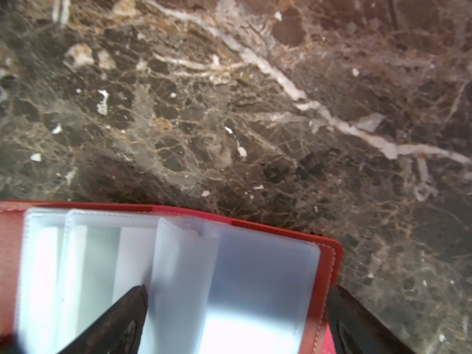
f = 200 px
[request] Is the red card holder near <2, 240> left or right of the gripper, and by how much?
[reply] 0.091 m left.
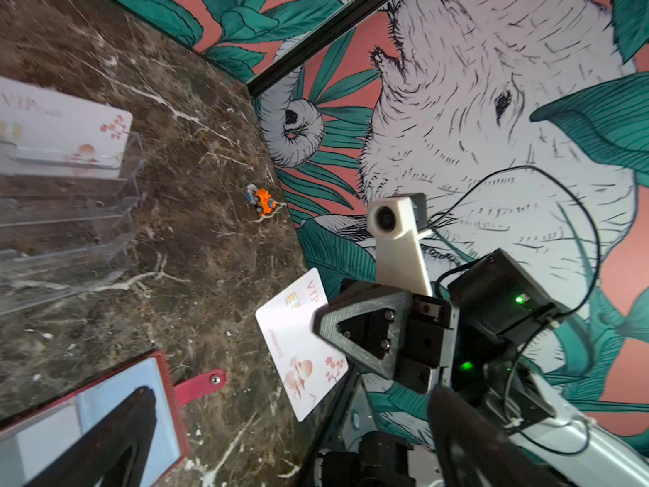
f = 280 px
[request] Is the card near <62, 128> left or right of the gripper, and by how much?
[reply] 0.158 m left.
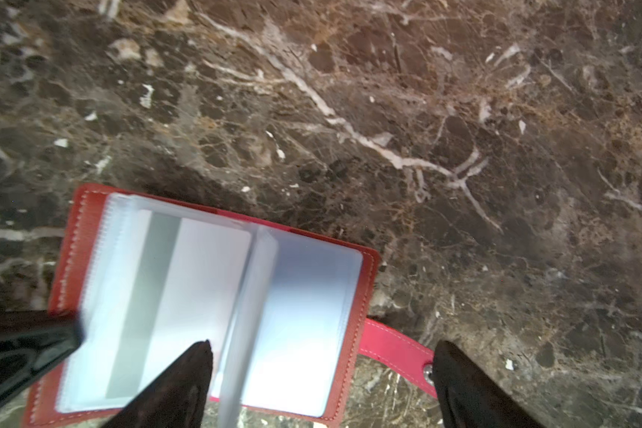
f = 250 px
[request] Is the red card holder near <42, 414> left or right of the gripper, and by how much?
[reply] 0.125 m left.
